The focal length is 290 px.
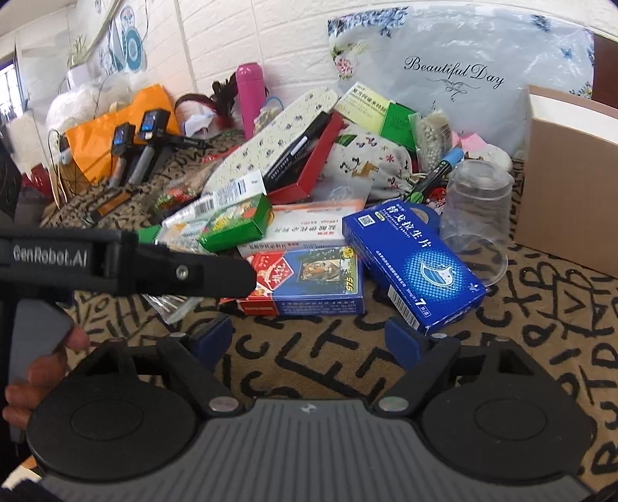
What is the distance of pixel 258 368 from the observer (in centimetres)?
17.4

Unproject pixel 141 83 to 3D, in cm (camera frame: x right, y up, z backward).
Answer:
(-74.2, 74.4, -92.2)

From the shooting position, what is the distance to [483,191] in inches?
6.35

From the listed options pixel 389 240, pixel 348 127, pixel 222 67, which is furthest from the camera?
pixel 222 67

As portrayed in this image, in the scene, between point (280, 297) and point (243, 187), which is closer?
point (280, 297)

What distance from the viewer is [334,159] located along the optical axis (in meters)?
0.305

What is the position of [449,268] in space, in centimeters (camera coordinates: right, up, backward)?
(9.4, -0.9, -18.3)

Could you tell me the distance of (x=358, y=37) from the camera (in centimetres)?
41.3

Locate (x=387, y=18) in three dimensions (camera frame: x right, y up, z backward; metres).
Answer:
(0.129, 0.404, -0.357)

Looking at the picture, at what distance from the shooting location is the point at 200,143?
62.2 centimetres

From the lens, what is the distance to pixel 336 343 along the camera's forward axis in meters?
0.180

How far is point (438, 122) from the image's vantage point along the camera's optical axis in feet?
1.006

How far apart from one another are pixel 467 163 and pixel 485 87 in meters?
0.306

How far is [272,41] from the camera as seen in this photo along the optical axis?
530mm

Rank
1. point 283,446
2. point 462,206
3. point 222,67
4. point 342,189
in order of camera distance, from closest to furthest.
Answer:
point 283,446 → point 462,206 → point 342,189 → point 222,67

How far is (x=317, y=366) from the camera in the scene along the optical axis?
0.168 metres

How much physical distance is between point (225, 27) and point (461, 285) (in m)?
0.804

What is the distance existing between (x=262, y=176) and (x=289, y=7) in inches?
18.15

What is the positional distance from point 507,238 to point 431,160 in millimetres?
163

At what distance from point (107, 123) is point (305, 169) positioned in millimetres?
945

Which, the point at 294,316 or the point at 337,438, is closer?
the point at 337,438

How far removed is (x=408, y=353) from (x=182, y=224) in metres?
0.282

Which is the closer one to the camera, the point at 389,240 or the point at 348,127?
the point at 389,240
